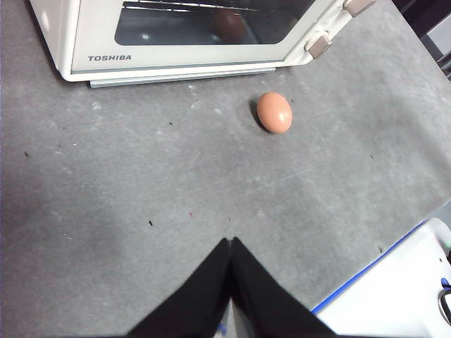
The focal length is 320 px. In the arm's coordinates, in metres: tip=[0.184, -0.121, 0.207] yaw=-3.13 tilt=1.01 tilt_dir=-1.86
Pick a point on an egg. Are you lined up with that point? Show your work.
Egg: at (275, 113)
Where the gripper would land if it went straight down: (135, 321)
Gap right in the image: about 0.134 m
Gap up in the image: about 0.252 m
Image right, in the arm's axes = (cos(yaw), sin(yaw)) = (cos(-3.13), sin(-3.13)) = (-1.000, -0.012)
Image up, in the arm's axes = (-sin(yaw), cos(yaw)) = (0.012, -1.000)
Move = gap right * image right + gap up * image up = 0.134 * (-1.000, -0.012) + 0.252 * (0.012, -1.000) = (-0.131, -0.254) m
Goal = tip + move = (0.184, -0.121) + (-0.131, -0.254) = (0.053, -0.375) m
Distance to move = sqrt((-0.131)^2 + (-0.254)^2) = 0.286 m
Lined up (within 0.02 m)? 0.286 >= 0.02, so no
